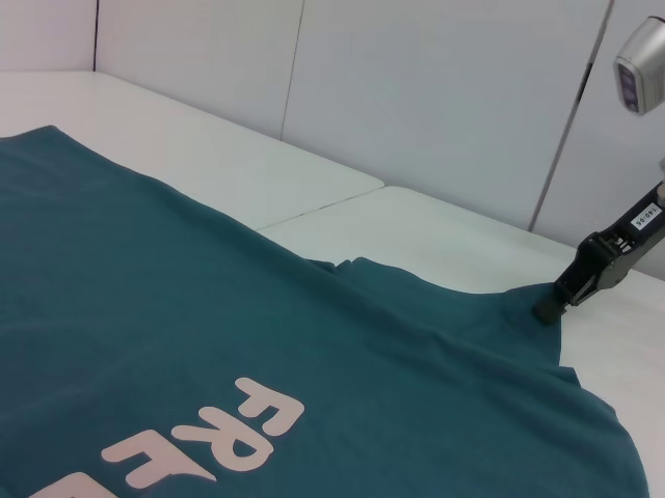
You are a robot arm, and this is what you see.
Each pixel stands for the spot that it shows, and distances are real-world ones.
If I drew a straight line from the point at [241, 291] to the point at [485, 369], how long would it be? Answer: About 0.189 m.
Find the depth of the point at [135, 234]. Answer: About 0.545 m.
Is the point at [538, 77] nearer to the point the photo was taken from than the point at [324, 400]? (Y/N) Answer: N.
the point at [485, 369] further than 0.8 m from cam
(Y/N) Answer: N.
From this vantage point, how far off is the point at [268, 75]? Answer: About 0.923 m.
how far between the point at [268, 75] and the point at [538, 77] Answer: About 0.384 m.
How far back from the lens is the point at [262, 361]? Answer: About 0.406 m.
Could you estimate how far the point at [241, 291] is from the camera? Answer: About 0.487 m.
